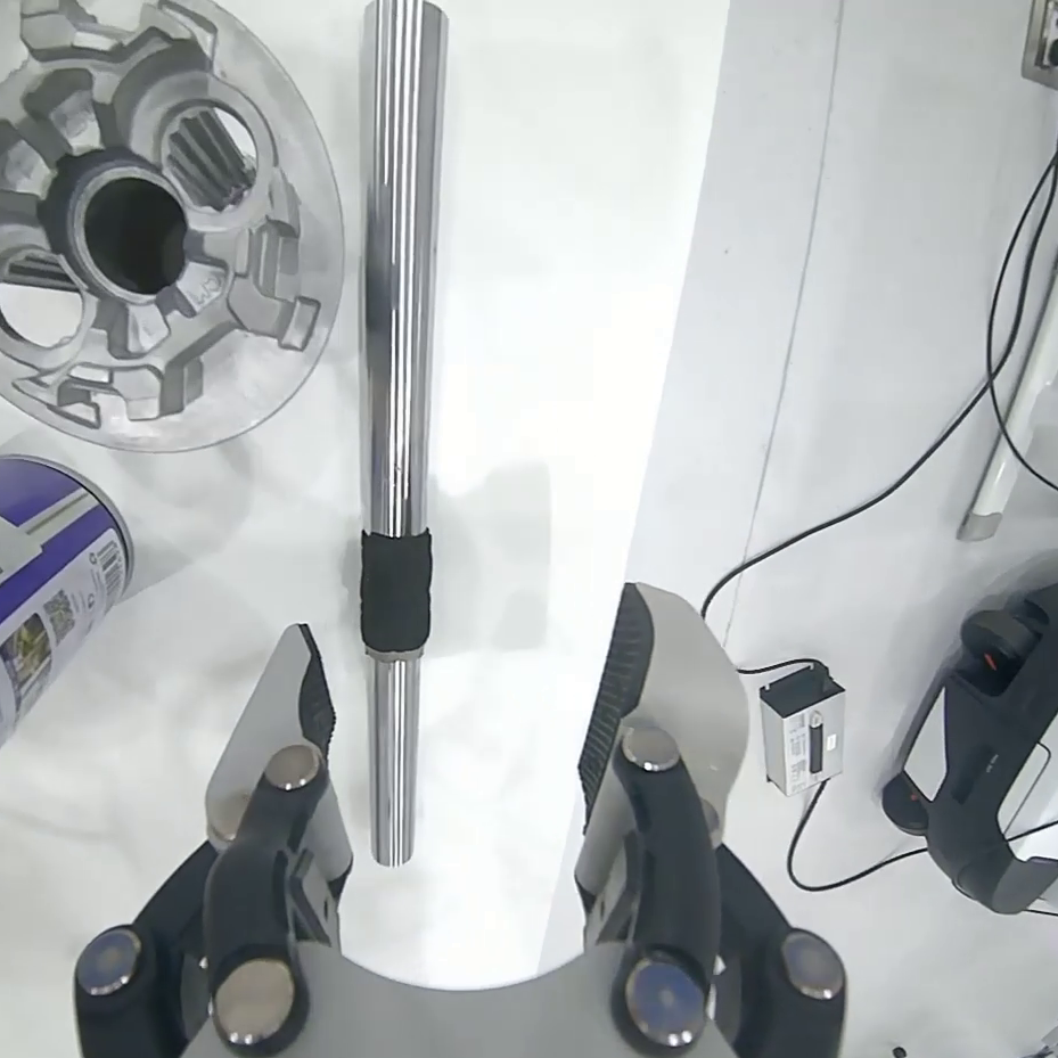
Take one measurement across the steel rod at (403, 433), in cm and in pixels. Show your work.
Physical size ≈ 1.6 cm
Edge pixels: (361, 432), (428, 434)
Apparent size = √((428 - 361)² + (434 - 432)²) = 67 px
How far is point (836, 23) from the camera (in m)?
0.537
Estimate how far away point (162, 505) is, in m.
0.134
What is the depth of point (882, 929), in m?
1.419
